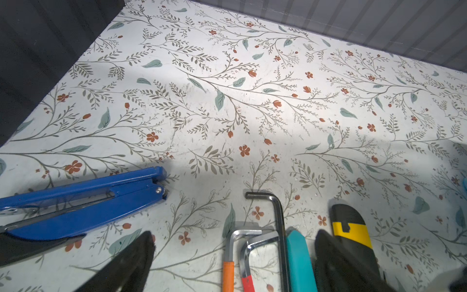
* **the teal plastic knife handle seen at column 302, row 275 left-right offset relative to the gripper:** Right 7 cm.
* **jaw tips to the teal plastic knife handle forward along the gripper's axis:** 3 cm.
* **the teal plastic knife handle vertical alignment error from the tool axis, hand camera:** Down 10 cm.
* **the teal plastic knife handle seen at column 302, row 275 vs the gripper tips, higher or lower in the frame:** Lower.
